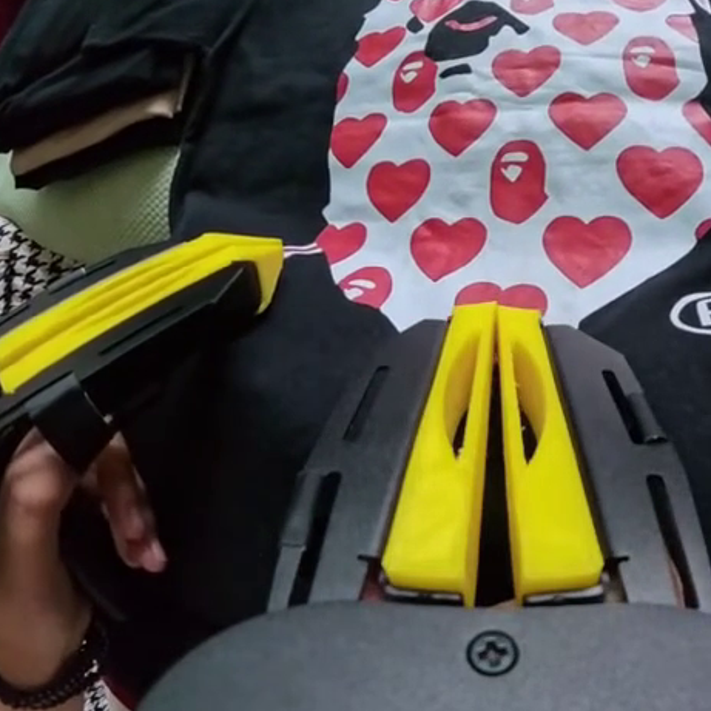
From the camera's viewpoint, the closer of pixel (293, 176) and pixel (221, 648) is pixel (221, 648).
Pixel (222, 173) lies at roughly three hundred sixty-five millimetres from the camera.
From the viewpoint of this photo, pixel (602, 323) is one hundred seventy-nine millimetres away.
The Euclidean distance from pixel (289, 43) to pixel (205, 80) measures ninety millimetres.
